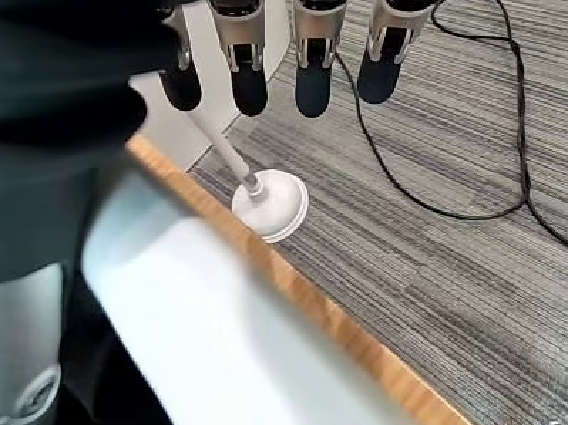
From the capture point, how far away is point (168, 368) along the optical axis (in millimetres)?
69

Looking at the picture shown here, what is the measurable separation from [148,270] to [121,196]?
0.052ft

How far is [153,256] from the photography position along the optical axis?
0.253 ft

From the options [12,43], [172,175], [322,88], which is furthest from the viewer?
[322,88]

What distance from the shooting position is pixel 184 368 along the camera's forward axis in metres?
0.067

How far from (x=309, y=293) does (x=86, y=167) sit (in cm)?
5.6

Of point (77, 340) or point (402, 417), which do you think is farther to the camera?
point (77, 340)

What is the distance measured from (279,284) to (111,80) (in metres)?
0.054

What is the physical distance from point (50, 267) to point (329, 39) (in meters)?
0.112

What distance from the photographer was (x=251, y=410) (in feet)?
0.200

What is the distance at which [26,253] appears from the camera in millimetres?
70

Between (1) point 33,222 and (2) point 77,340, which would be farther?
(2) point 77,340

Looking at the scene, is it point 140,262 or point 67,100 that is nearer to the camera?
point 67,100

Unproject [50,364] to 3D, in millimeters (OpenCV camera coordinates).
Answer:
(-44, 29, 84)

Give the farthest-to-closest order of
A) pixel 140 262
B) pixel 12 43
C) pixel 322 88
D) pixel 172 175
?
pixel 322 88
pixel 172 175
pixel 140 262
pixel 12 43

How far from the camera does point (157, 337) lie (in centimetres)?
7.1

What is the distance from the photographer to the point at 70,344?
95 millimetres

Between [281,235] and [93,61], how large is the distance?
1.976 ft

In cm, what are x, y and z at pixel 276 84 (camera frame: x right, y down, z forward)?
(-1.3, -22.5, 78.9)

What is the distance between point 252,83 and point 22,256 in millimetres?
120

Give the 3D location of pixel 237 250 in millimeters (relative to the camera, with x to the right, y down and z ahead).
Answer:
(-9, 7, 83)

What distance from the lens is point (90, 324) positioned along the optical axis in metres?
0.095

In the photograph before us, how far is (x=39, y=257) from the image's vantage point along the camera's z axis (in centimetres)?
7.3
